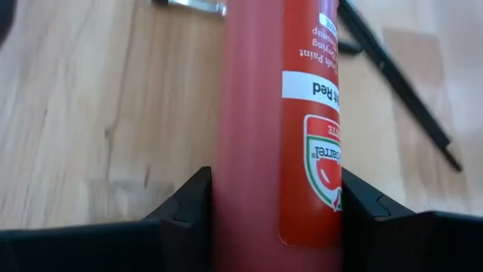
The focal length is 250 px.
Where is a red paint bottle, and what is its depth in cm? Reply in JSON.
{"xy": [275, 129], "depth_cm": 7.3}
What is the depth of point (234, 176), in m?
0.075
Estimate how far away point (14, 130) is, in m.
0.112
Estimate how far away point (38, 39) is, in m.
0.124
